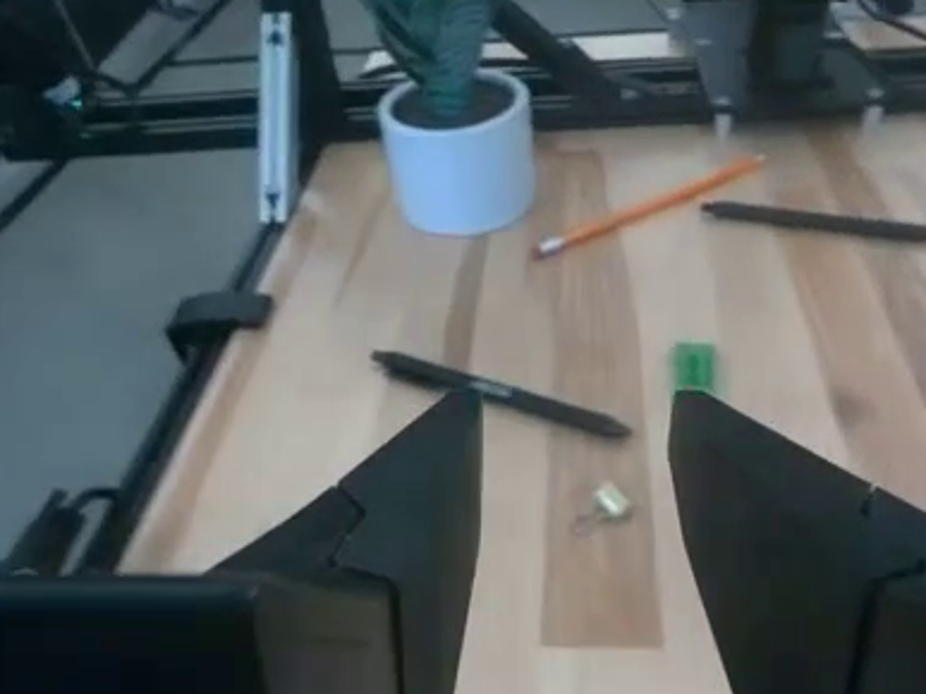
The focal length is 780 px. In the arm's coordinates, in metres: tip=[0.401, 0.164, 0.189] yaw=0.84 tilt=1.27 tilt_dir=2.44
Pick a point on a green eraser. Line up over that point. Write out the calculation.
Green eraser: pixel (690, 352)
Spot straight below the gripper: below the picture
Error right in the picture ≈ 0.068 m
Error up in the picture ≈ 0.217 m
Picture right, in the arm's axes = (cos(yaw), sin(yaw)) = (cos(0.84), sin(0.84)) = (0.667, 0.745)
Picture up, in the arm's axes = (-sin(yaw), cos(yaw)) = (-0.745, 0.667)
Move = error right × picture right + error up × picture up = 0.068 × (0.667, 0.745) + 0.217 × (-0.745, 0.667) = (-0.116, 0.195) m
New position = tip + move = (0.401, 0.164) + (-0.116, 0.195) = (0.285, 0.359) m
Length of the move = √((-0.116)² + 0.195²) = 0.227 m
Already lined up (within 0.02 m)? 0.227 ≥ 0.02, so no
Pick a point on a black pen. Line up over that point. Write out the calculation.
Black pen: pixel (424, 374)
Spot straight below the gripper: below the picture
Error right in the picture ≈ -0.069 m
Error up in the picture ≈ 0.213 m
Picture right, in the arm's axes = (cos(yaw), sin(yaw)) = (cos(0.84), sin(0.84)) = (0.667, 0.745)
Picture up, in the arm's axes = (-sin(yaw), cos(yaw)) = (-0.745, 0.667)
Move = error right × picture right + error up × picture up = -0.069 × (0.667, 0.745) + 0.213 × (-0.745, 0.667) = (-0.205, 0.091) m
New position = tip + move = (0.401, 0.164) + (-0.205, 0.091) = (0.196, 0.255) m
Length of the move = √((-0.205)² + 0.091²) = 0.224 m
Already lined up (within 0.02 m)? 0.224 ≥ 0.02, so no
